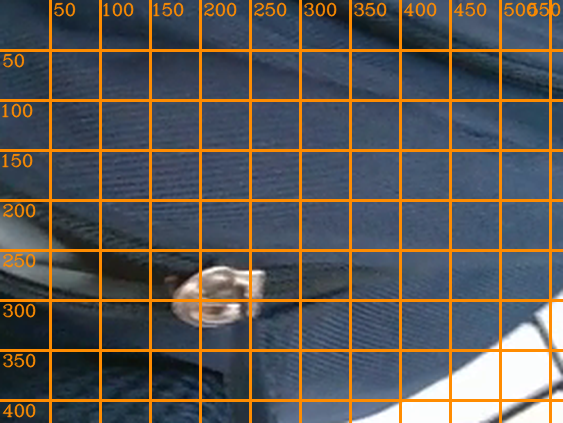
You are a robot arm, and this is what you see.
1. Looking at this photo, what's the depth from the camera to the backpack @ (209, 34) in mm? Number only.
108
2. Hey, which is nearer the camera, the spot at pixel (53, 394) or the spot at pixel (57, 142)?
spot at pixel (57, 142)
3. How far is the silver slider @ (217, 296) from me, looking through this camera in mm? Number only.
111
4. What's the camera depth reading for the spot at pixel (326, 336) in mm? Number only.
136
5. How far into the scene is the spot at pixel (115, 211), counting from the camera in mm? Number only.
101
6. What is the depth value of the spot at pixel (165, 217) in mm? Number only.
103
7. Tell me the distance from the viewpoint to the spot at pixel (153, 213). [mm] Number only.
103
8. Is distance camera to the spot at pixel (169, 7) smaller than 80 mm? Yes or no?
No
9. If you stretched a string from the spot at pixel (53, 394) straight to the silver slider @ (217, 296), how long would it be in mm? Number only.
38
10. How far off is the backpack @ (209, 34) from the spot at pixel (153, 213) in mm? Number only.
25
